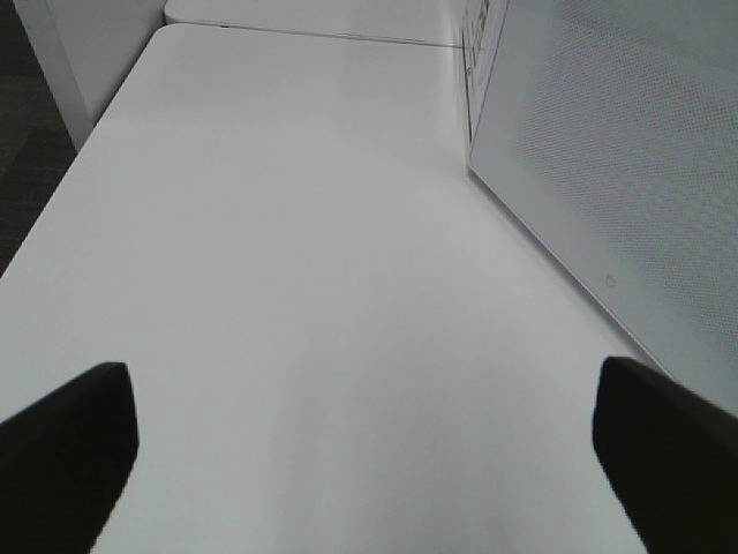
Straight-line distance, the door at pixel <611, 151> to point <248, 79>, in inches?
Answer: 15.9 in.
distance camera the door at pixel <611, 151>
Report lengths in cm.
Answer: 38.0 cm.
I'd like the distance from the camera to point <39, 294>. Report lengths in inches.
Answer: 16.7 in.
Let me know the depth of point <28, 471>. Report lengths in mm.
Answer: 84 mm.
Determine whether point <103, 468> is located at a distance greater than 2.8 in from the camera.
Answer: Yep.
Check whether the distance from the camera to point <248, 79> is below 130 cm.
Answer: Yep.
